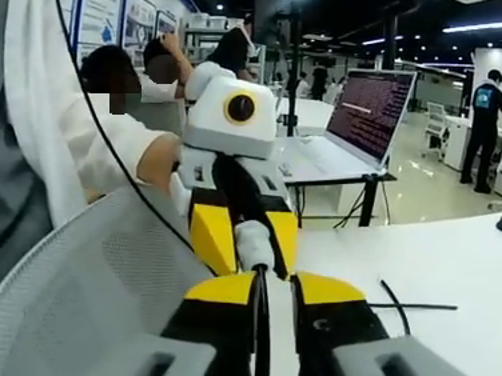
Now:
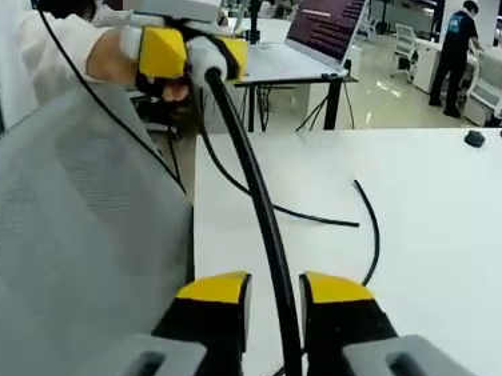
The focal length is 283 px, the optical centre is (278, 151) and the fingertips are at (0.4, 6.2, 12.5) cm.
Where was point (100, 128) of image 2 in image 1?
[147, 227]
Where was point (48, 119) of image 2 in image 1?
[98, 219]
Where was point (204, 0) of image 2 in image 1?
[258, 136]
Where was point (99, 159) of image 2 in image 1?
[144, 255]
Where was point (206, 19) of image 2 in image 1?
[258, 155]
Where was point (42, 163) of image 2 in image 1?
[89, 261]
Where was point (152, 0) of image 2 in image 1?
[205, 134]
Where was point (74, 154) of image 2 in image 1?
[120, 250]
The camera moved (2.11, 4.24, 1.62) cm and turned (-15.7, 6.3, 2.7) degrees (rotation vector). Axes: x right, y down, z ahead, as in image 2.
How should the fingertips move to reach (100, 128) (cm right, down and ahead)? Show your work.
In image 1: (147, 227)
Lens distortion: too large to triangulate
Depth ≈ 27.5 cm
Right of the camera ≈ -20.2 cm
Down from the camera ≈ -2.6 cm
From the fingertips = (right, down, depth) − fingertips = (-20.2, -2.6, 27.5) − (0.4, 6.2, 12.5) = (-20.6, -8.8, 15.0) cm
Would the fingertips close on that exact spot? no
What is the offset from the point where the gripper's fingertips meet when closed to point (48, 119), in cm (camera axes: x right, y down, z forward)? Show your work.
In image 1: (98, 219)
Lens distortion: too large to triangulate
Depth ≈ 20.2 cm
Right of the camera ≈ -21.9 cm
Down from the camera ≈ -3.1 cm
From the fingertips = (right, down, depth) − fingertips = (-21.9, -3.1, 20.2) − (0.4, 6.2, 12.5) = (-22.3, -9.3, 7.7) cm
Would the fingertips close on that exact spot? no
